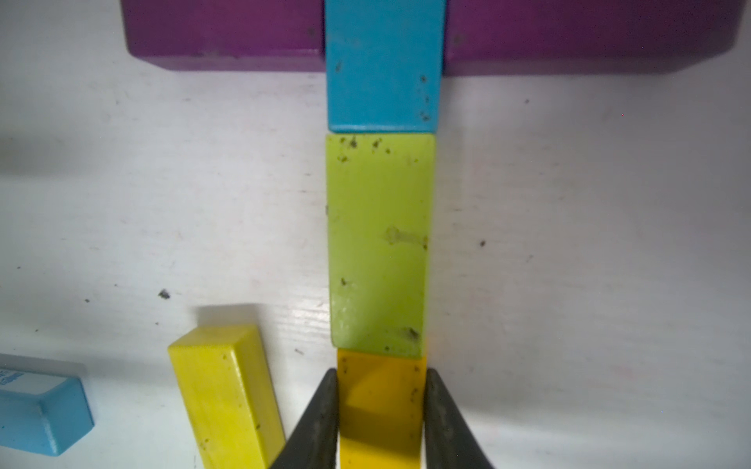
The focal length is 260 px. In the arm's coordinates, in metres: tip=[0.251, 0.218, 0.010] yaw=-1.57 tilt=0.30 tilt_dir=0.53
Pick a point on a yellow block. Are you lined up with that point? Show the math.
Yellow block: at (217, 357)
Spot straight below the gripper: (378, 383)
Error right in the image ~ -0.057 m
Error up in the image ~ 0.008 m
Image right, in the arm's axes = (cos(yaw), sin(yaw)) = (cos(-1.57), sin(-1.57)) = (0.001, -1.000)
Image up, in the arm's axes = (-sin(yaw), cos(yaw)) = (1.000, 0.001)
Move = error right * image right + error up * image up = -0.057 * (0.001, -1.000) + 0.008 * (1.000, 0.001) = (0.008, 0.057) m
Target = tip + move = (0.251, 0.218) + (0.008, 0.057) = (0.259, 0.275) m
Distance to move = sqrt(0.008**2 + 0.057**2) = 0.058 m
Lined up (within 0.02 m)? 0.058 >= 0.02, so no
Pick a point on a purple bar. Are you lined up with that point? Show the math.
Purple bar: at (184, 34)
Spot straight below the gripper: (378, 383)
Error right in the image ~ -0.054 m
Error up in the image ~ 0.104 m
Image right, in the arm's axes = (cos(yaw), sin(yaw)) = (cos(-1.57), sin(-1.57)) = (0.001, -1.000)
Image up, in the arm's axes = (-sin(yaw), cos(yaw)) = (1.000, 0.001)
Move = error right * image right + error up * image up = -0.054 * (0.001, -1.000) + 0.104 * (1.000, 0.001) = (0.104, 0.054) m
Target = tip + move = (0.251, 0.218) + (0.104, 0.054) = (0.355, 0.272) m
Distance to move = sqrt(0.104**2 + 0.054**2) = 0.117 m
Lined up (within 0.02 m)? 0.117 >= 0.02, so no
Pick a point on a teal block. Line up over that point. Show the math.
Teal block: at (384, 36)
Spot straight below the gripper: (378, 383)
Error right in the image ~ 0.003 m
Error up in the image ~ 0.099 m
Image right, in the arm's axes = (cos(yaw), sin(yaw)) = (cos(-1.57), sin(-1.57)) = (0.001, -1.000)
Image up, in the arm's axes = (-sin(yaw), cos(yaw)) = (1.000, 0.001)
Move = error right * image right + error up * image up = 0.003 * (0.001, -1.000) + 0.099 * (1.000, 0.001) = (0.099, -0.003) m
Target = tip + move = (0.251, 0.218) + (0.099, -0.003) = (0.350, 0.215) m
Distance to move = sqrt(0.099**2 + (-0.003)**2) = 0.099 m
Lined up to begin with (within 0.02 m)? 0.099 >= 0.02, so no
